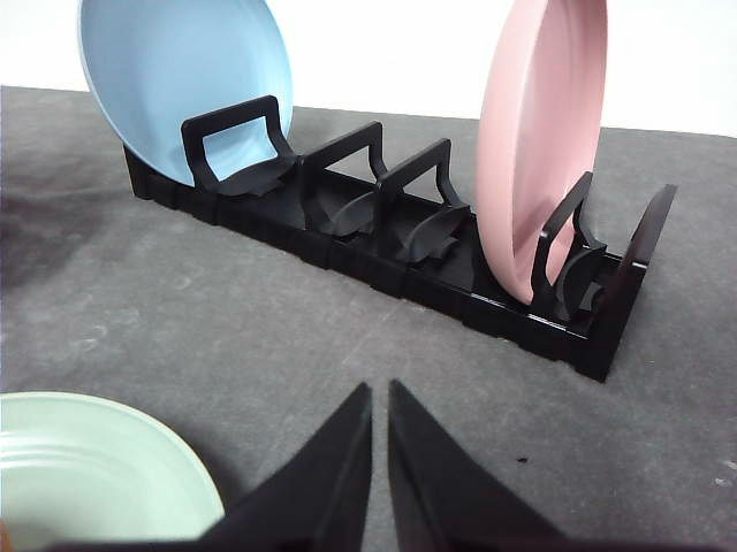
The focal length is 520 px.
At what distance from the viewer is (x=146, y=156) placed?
39.8 cm

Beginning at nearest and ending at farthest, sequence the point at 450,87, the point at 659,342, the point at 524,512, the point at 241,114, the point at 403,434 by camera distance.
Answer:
the point at 524,512, the point at 403,434, the point at 659,342, the point at 241,114, the point at 450,87

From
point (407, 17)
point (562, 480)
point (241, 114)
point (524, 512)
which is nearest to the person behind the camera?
point (524, 512)

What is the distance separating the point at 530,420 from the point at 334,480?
0.21 metres

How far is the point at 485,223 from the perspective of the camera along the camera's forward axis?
0.26m

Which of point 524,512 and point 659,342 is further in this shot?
point 659,342

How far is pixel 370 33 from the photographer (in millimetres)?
649

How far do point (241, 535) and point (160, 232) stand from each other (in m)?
0.38

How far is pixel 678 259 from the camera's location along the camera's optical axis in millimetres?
416

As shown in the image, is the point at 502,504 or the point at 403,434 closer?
the point at 502,504

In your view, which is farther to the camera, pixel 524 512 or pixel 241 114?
pixel 241 114

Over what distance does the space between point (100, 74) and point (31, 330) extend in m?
0.19

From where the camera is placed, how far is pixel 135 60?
1.315 ft

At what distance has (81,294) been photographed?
13.24 inches

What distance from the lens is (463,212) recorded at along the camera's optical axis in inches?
16.13

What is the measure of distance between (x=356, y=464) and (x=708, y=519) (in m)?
0.22

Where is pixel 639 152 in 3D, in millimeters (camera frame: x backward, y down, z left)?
(-614, -143, -306)

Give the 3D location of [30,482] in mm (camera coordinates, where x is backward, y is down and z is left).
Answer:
(-219, 88, 146)

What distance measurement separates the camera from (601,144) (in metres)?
0.63

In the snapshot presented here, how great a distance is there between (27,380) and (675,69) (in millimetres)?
717

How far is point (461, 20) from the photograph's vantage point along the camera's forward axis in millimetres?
633

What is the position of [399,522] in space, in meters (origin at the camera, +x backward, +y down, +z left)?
(-0.099, 0.047, -0.004)

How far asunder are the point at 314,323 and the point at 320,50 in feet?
1.52
